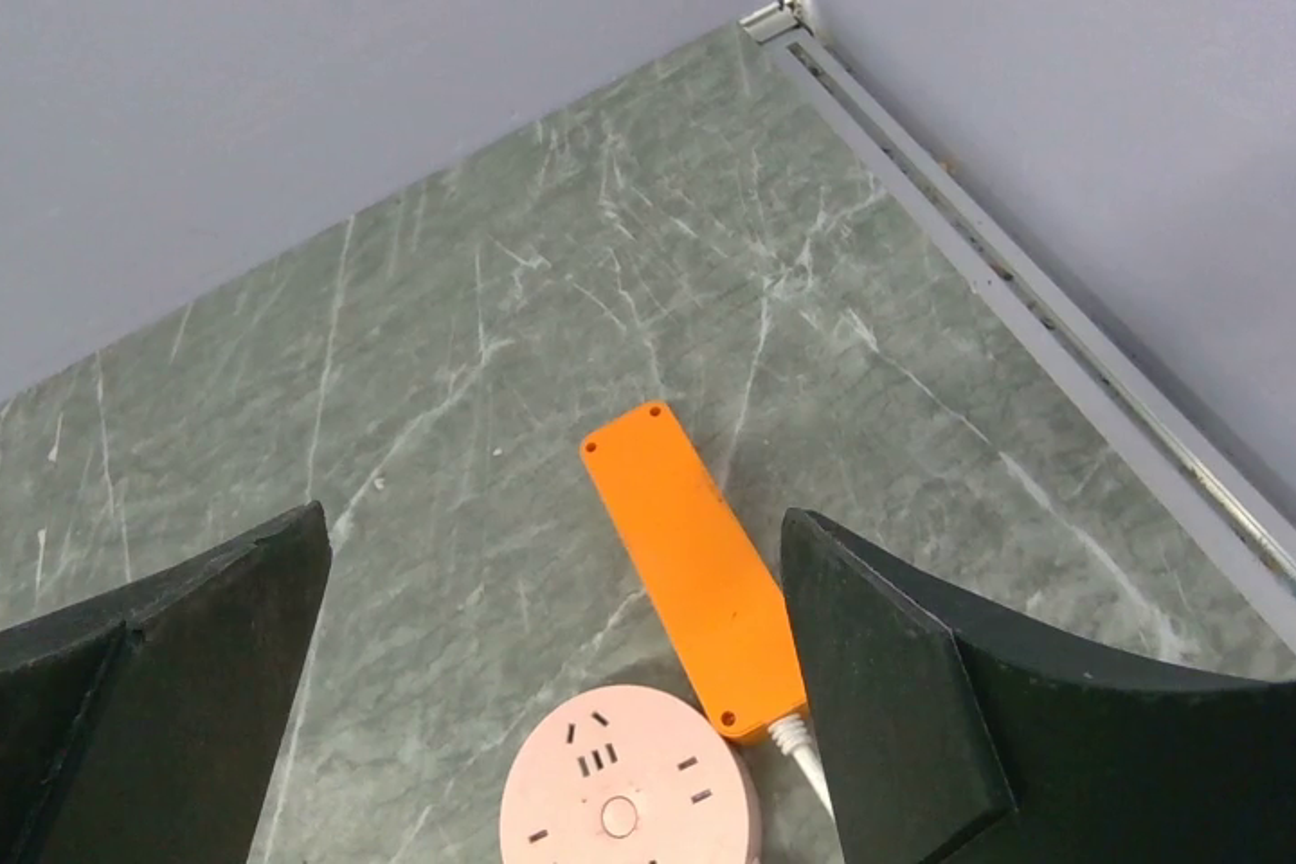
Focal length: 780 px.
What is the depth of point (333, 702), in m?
0.40
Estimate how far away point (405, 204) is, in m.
0.59
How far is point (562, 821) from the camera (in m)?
0.30
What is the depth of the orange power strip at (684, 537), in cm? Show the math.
True size ≈ 15.5 cm
Edge pixels: (624, 416), (776, 719)
Apparent size = sqrt((776 - 624)^2 + (719 - 416)^2) = 339 px
Distance from the camera = focal length * true size / apparent size = 780 * 15.5 / 339 = 35.7 cm
